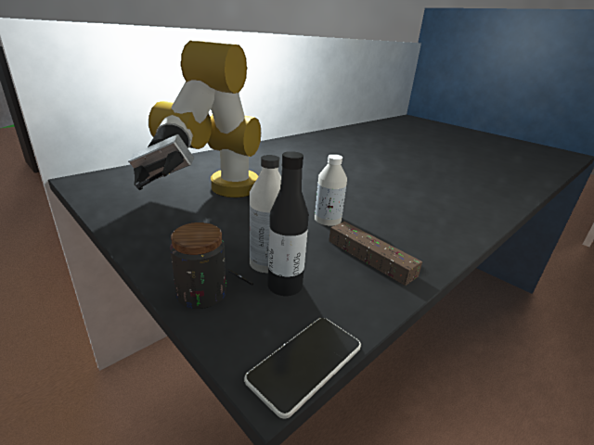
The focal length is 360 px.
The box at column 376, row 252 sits 65.6 cm from the camera.
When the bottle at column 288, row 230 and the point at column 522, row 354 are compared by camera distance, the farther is the point at column 522, row 354.
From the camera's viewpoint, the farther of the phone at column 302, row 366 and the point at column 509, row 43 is the point at column 509, row 43.
